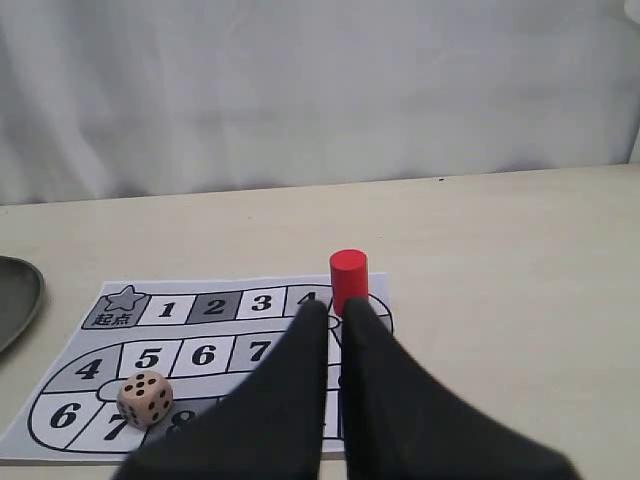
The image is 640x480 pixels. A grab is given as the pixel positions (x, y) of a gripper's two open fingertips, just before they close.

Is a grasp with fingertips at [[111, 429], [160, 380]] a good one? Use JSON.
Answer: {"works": true}

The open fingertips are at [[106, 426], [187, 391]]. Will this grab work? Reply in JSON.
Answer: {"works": true}

